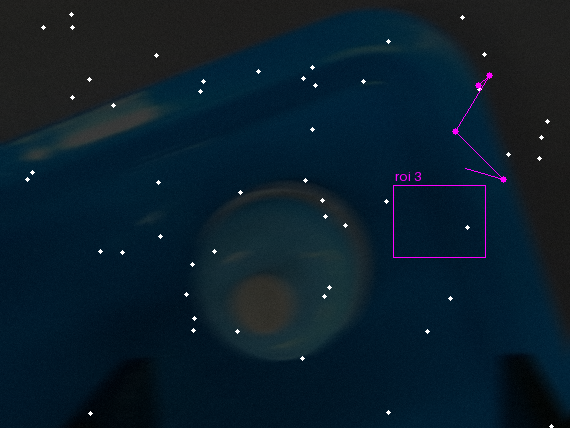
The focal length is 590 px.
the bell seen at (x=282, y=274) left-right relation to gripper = left
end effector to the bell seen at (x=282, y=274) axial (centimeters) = 2.9
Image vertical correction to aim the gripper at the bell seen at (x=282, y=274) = up
